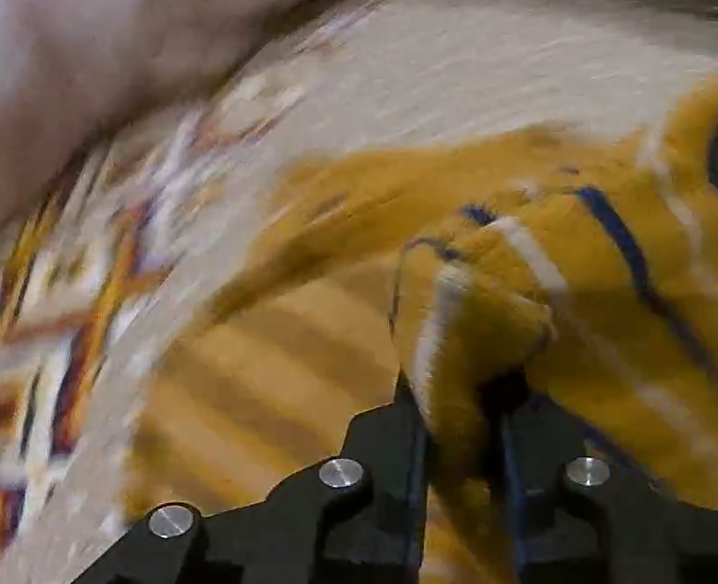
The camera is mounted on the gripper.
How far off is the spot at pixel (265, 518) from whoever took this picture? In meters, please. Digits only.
0.075
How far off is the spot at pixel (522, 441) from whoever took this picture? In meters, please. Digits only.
0.087
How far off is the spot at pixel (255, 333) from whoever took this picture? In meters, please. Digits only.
0.269
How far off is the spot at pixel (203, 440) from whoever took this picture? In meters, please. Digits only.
0.244
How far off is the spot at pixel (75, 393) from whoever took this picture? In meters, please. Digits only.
0.315
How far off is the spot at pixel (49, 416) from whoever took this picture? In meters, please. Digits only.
0.309
